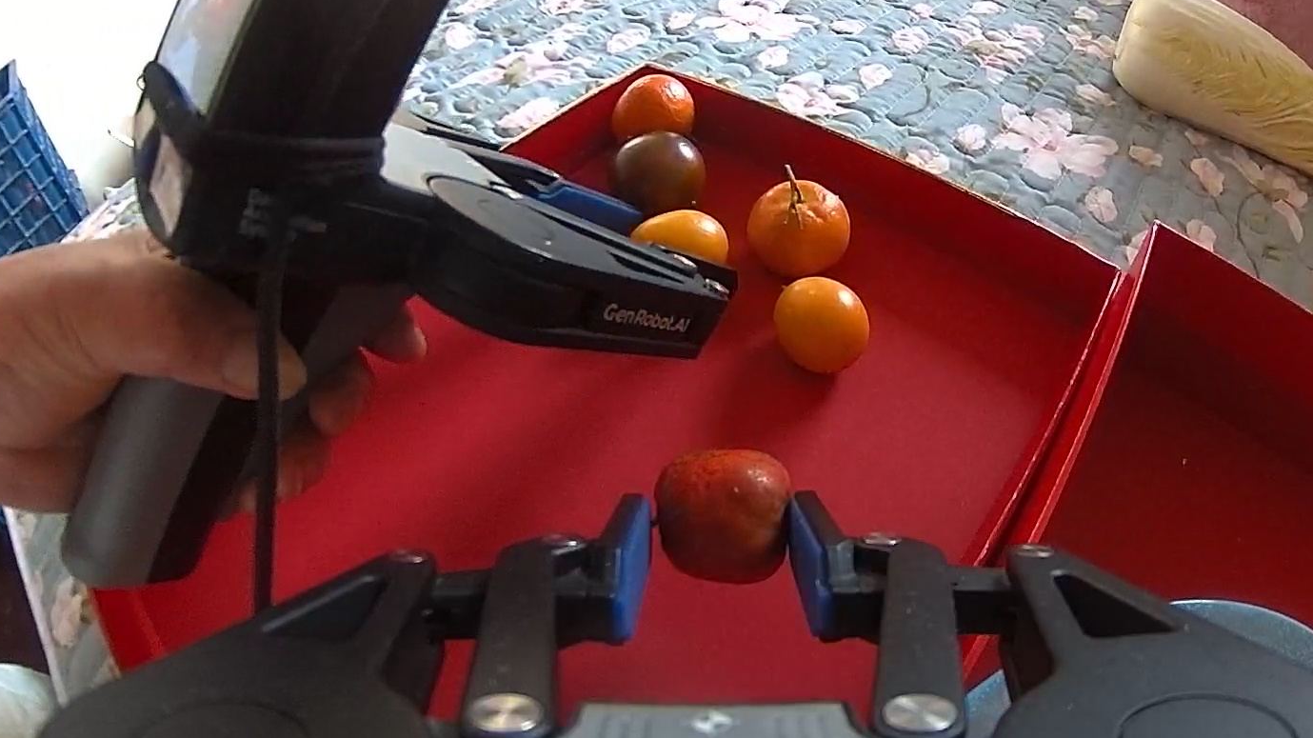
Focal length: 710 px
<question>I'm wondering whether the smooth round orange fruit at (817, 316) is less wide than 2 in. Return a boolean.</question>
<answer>True</answer>
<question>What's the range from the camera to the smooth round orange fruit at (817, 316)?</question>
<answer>23.6 cm.</answer>
